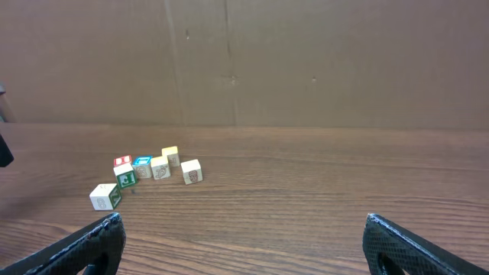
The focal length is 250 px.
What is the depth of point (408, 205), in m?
0.355
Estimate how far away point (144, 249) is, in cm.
31.7
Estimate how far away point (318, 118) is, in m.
0.607
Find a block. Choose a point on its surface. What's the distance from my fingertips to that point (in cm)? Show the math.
Where the fingertips would meet: pixel (241, 227), depth ≈ 9.5 cm
Block: pixel (105, 197), depth ≈ 37.8 cm
Ahead = object depth − fingertip depth = 37.8 − 9.5 = 28.3 cm
Right of the fingertips ≈ -20.9 cm
Down from the fingertips ≈ 5.9 cm
Straight-line distance = √(ahead² + right² + down²) = √(28.3² + (-20.9)² + 5.9²) = 35.7 cm
